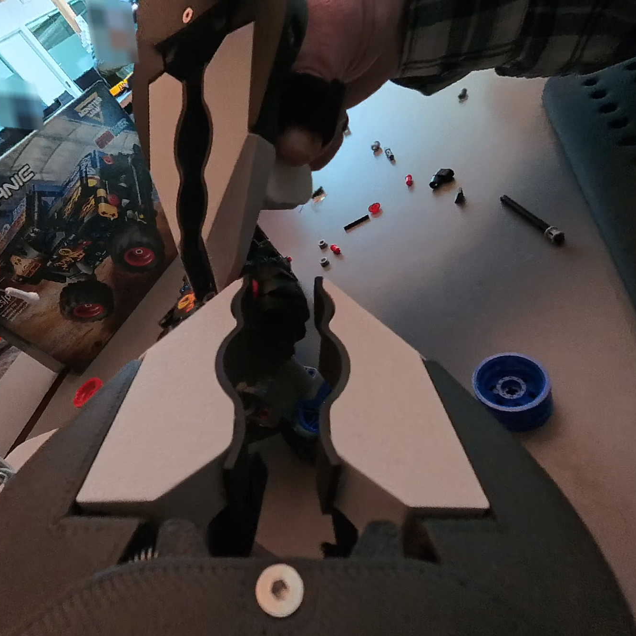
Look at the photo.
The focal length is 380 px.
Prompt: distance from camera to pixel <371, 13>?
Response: 7.3 in.

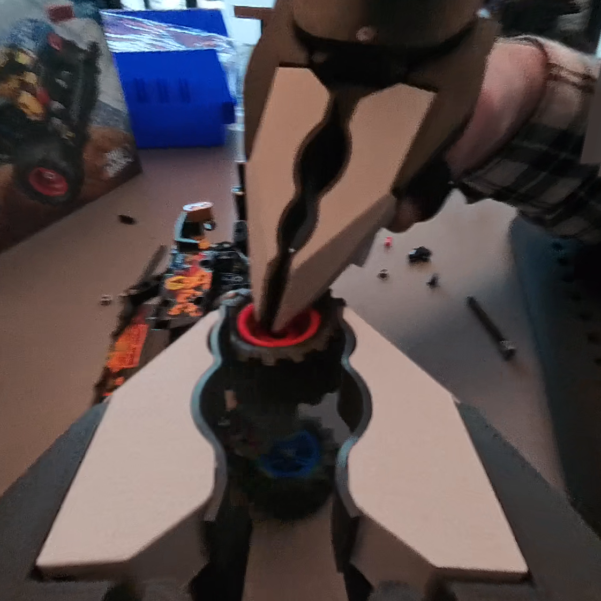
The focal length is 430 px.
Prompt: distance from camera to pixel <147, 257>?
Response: 15.0 in.

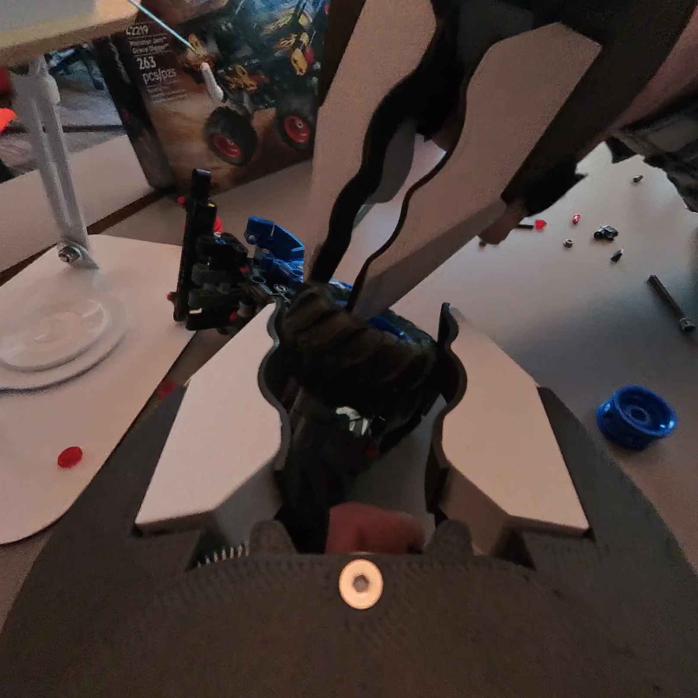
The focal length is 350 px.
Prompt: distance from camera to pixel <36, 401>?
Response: 8.5 in.

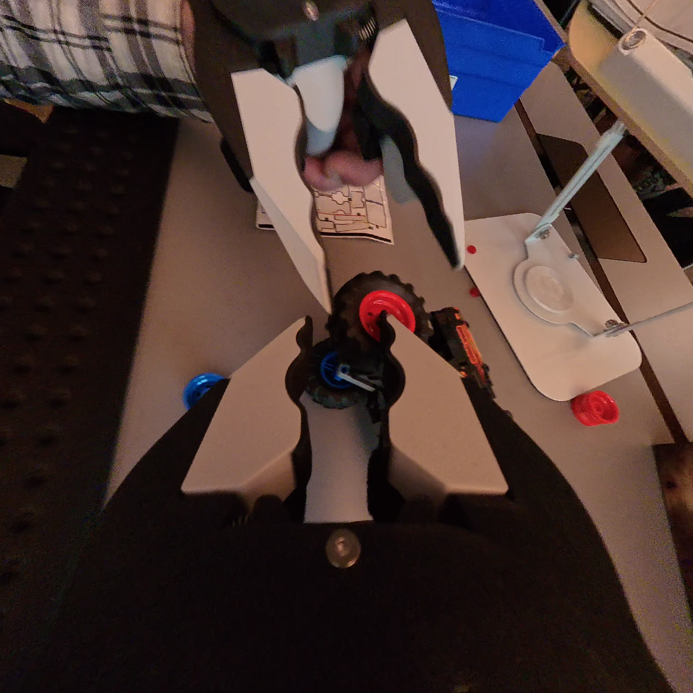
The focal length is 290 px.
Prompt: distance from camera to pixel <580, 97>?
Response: 75.8 in.

